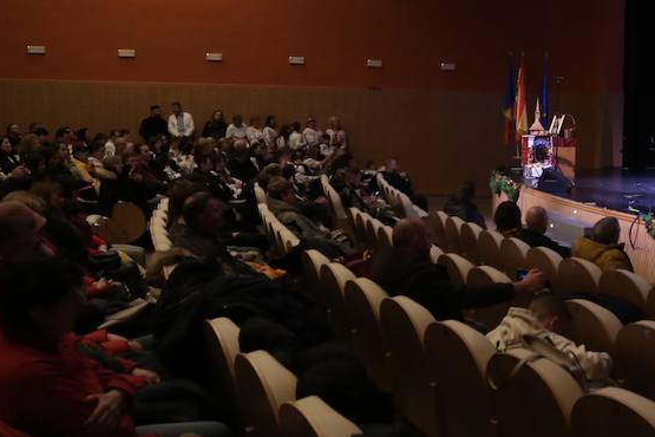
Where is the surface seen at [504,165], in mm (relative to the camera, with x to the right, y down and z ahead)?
(3261, -969, 14585)

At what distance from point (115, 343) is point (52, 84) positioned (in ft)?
38.6

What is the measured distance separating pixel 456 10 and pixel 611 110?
349 cm

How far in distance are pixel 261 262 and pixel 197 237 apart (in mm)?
1138

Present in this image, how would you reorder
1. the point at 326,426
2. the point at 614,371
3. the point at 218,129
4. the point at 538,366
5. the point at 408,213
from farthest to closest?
the point at 218,129
the point at 408,213
the point at 614,371
the point at 538,366
the point at 326,426

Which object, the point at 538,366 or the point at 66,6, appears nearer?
the point at 538,366

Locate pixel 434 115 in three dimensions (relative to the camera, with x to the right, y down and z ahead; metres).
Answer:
(2.07, -1.97, 15.28)

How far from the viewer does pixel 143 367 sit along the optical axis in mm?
3388

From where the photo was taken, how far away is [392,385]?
371cm

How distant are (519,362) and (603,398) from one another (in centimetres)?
51

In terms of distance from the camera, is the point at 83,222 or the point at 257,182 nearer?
the point at 83,222

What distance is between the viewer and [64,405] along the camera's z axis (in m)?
2.26

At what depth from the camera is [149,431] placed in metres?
2.70

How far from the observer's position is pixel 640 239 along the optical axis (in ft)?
21.9

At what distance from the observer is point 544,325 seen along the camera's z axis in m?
2.88

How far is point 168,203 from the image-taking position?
20.9ft

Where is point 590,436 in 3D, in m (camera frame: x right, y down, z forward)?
(0.70, 0.58, 2.08)

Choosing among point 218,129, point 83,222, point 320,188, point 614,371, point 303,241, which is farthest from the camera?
point 218,129

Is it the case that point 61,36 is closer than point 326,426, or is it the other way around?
point 326,426

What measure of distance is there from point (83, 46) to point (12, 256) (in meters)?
12.4

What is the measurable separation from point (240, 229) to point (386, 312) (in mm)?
3600

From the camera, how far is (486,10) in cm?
1518

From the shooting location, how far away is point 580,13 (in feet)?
49.4
